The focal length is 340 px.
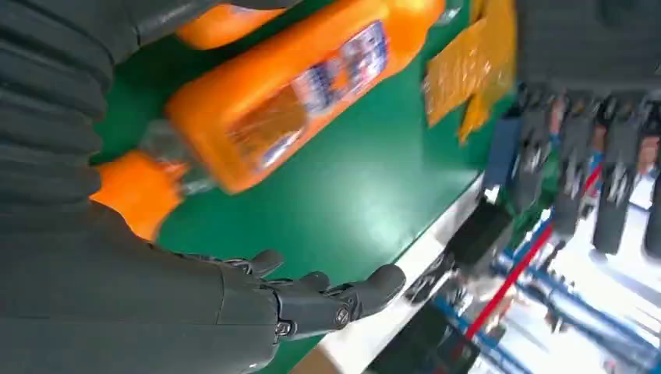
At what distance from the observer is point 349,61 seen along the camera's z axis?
10.12 inches

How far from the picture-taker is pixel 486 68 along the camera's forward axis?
51.8cm

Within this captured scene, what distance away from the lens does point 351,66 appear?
26.1 centimetres

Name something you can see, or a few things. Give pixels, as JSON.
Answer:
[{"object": "bottle", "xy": [289, 93]}]

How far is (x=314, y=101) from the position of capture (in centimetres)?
25.3

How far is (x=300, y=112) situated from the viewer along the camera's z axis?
0.817 ft

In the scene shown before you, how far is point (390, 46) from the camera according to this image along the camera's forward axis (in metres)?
0.281

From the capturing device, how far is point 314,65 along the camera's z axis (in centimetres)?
24.0

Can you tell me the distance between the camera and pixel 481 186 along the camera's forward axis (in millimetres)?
781
